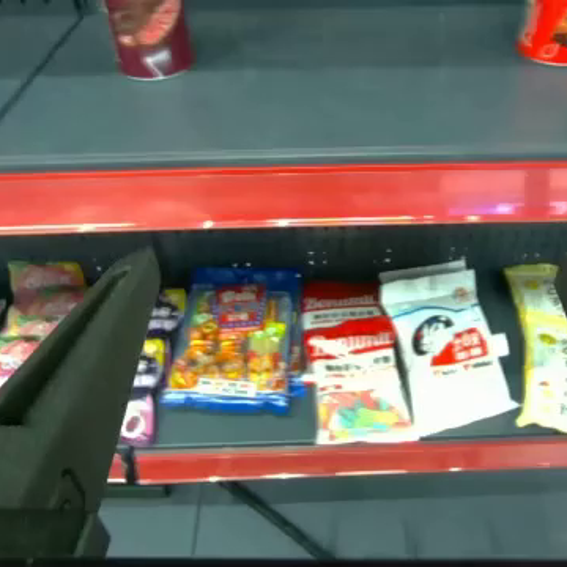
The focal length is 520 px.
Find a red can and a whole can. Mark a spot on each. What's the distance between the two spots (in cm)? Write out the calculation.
Red can: pixel (566, 22), depth ≈ 40.9 cm
Whole can: pixel (136, 40), depth ≈ 39.9 cm
Gap across the image ≈ 34.0 cm
Depth gap = 40.9 - 39.9 = 1.0 cm
Distance = √(gap across the image² + depth gap²) = √(34.0² + 1.0²) = 34.0 cm
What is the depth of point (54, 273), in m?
0.772
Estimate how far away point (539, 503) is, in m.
0.946
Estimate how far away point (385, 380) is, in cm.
64.8
